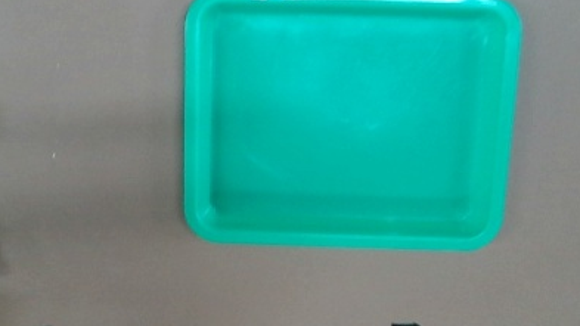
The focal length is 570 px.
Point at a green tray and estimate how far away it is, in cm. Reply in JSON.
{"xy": [350, 111], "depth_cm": 60.5}
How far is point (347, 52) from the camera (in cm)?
59.5
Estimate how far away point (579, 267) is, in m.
0.63
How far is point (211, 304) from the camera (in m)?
0.65
